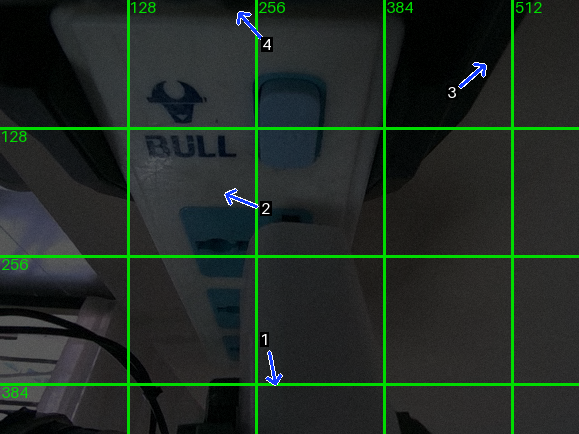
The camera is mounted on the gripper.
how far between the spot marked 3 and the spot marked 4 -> Roughly 4.0 centimetres.
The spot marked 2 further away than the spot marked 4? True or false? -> True.
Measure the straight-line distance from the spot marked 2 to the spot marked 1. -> Roughly 4.2 centimetres.
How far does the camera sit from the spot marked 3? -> Roughly 5.7 centimetres.
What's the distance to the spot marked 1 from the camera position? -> Roughly 6.1 centimetres.
